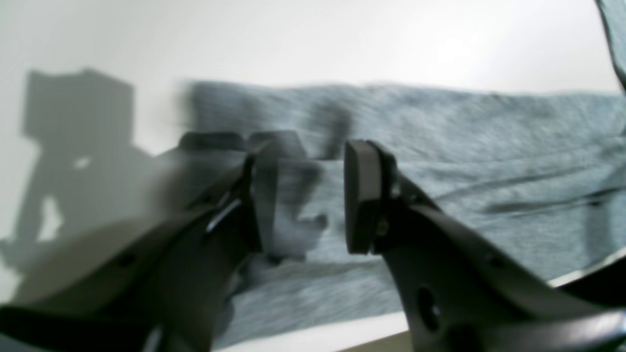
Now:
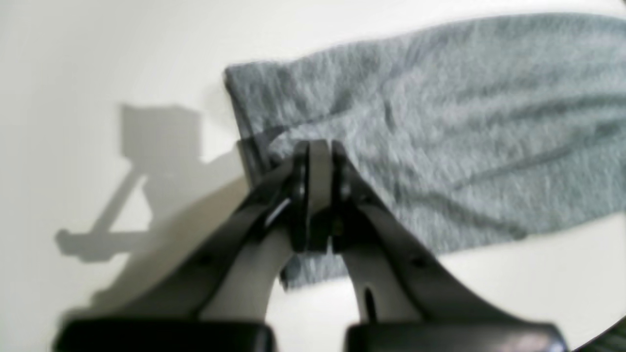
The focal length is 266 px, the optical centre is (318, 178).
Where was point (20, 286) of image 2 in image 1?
out of view
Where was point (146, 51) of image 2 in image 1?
out of view
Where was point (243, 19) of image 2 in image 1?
out of view
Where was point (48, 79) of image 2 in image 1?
out of view
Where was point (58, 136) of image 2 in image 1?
out of view
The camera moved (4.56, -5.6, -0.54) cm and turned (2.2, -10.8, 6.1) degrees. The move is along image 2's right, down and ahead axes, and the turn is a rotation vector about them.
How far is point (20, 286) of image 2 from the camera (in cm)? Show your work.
In image 1: out of view, so can't triangulate
Depth ≈ 15.1 cm
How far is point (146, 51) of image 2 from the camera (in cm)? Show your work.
In image 1: out of view, so can't triangulate
Depth ≈ 15.6 cm
